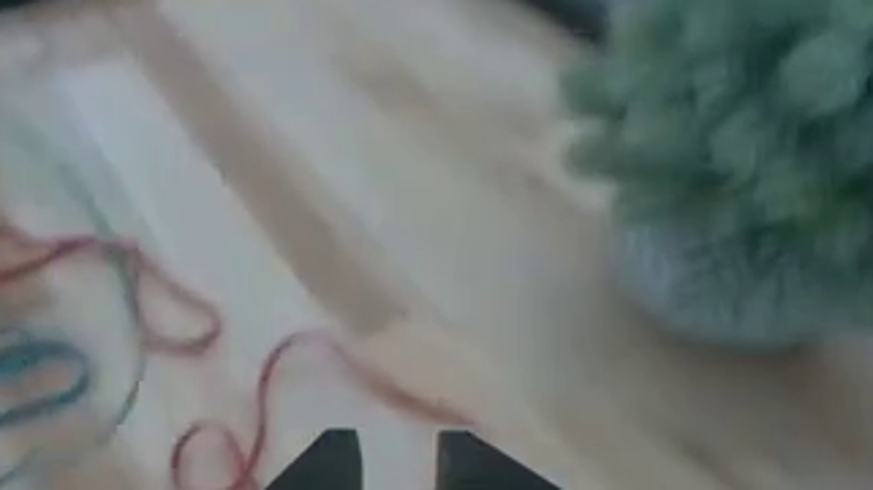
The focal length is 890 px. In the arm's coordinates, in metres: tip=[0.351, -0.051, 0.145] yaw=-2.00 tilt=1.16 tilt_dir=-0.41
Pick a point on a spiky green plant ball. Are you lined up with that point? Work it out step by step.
Spiky green plant ball: at (830, 118)
Going straight down, the gripper lands: below the image
Gap right in the image ≈ 0.129 m
Gap up in the image ≈ 0.147 m
Image right, in the arm's axes = (cos(yaw), sin(yaw)) = (cos(-2.00), sin(-2.00)) = (-0.416, -0.909)
Image up, in the arm's axes = (-sin(yaw), cos(yaw)) = (0.909, -0.416)
Move = gap right · image right + gap up · image up = 0.129 · (-0.416, -0.909) + 0.147 · (0.909, -0.416) = (0.080, -0.178) m
Target = tip + move = (0.351, -0.051) + (0.080, -0.178) = (0.431, -0.229) m
Distance to move = √(0.080² + (-0.178)²) = 0.195 m
Lined up (within 0.02 m)? 0.195 ≥ 0.02, so no
